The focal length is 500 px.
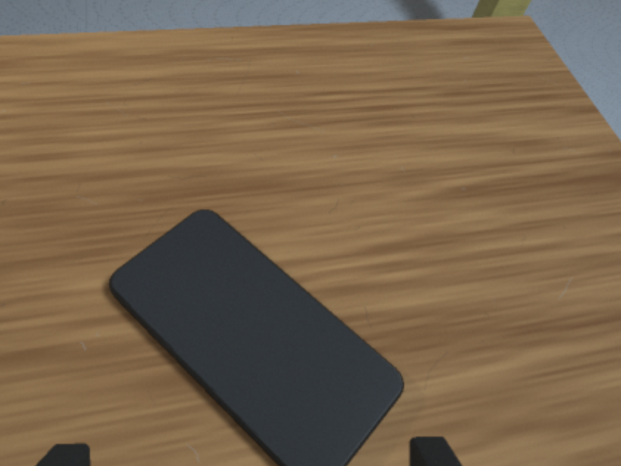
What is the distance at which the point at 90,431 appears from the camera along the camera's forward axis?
0.703 ft

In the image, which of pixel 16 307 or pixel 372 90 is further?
pixel 372 90

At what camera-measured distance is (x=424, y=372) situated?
0.250m

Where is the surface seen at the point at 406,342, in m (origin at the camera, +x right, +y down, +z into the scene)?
(0.049, 0.057, 0.257)

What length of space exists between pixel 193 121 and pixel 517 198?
214mm

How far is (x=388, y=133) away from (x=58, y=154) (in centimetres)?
21.0

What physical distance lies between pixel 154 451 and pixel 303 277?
11.1 cm

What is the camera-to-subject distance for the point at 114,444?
0.213m

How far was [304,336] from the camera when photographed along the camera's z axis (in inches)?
9.55

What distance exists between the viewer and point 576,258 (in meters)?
0.301

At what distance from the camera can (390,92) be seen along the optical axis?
1.180 feet

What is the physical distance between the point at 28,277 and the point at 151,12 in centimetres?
172.6

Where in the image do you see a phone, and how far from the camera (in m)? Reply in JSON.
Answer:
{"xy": [260, 347], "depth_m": 0.237}

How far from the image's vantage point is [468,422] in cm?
24.0

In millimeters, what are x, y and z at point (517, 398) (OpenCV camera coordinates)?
(103, 82, 249)

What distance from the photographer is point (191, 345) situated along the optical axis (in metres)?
0.232
